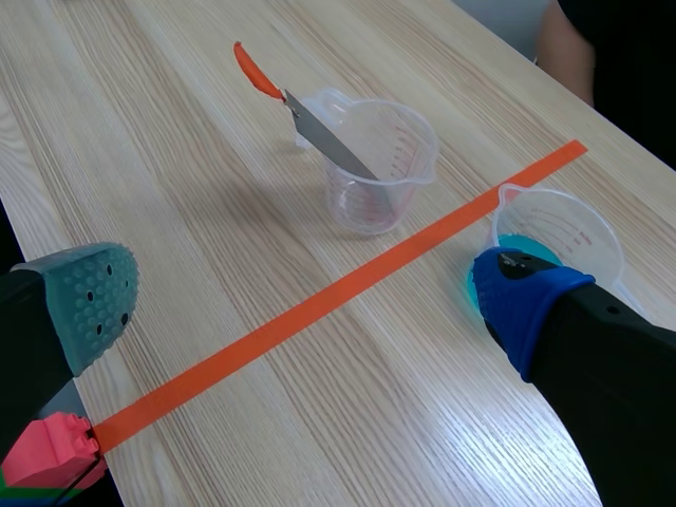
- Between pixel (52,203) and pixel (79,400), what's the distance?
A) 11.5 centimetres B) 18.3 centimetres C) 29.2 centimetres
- B) 18.3 centimetres
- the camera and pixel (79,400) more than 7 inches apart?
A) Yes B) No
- A) Yes
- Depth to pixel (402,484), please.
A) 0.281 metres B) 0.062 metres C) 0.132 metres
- A) 0.281 metres
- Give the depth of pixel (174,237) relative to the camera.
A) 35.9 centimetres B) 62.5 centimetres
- A) 35.9 centimetres
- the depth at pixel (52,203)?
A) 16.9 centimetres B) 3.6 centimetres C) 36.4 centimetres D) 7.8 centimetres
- C) 36.4 centimetres
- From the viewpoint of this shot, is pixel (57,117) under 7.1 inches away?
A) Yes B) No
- B) No
